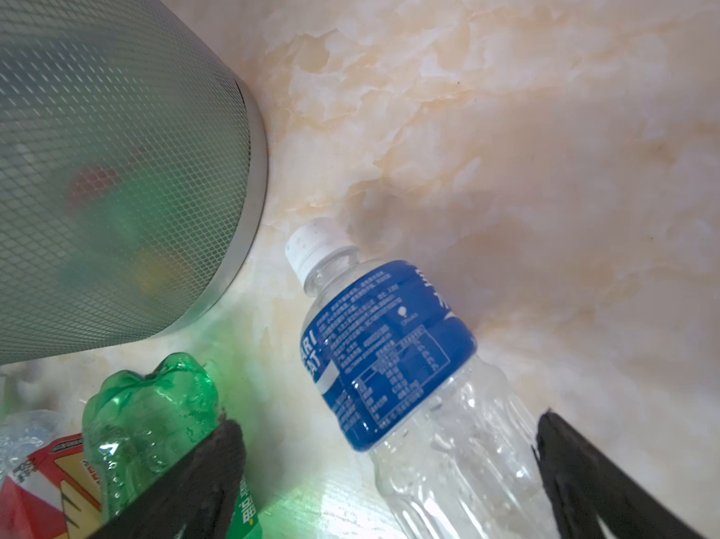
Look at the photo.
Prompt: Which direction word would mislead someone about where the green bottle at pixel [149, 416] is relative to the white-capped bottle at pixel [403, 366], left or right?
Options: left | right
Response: right

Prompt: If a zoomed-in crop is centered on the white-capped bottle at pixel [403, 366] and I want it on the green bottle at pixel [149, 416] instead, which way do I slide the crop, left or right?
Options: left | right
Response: left

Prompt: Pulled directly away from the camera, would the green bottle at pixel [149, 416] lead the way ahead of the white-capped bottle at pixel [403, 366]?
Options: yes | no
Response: yes

